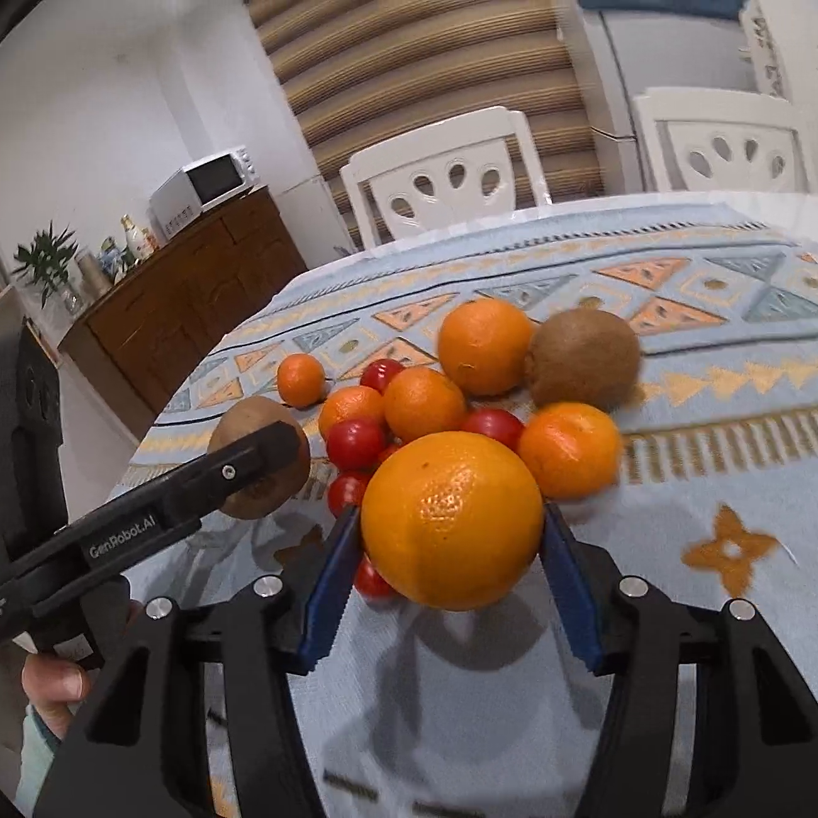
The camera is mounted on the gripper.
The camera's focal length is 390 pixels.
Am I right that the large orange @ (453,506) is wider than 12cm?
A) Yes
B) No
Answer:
B)
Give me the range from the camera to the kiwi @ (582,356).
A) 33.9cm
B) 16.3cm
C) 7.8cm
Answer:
B)
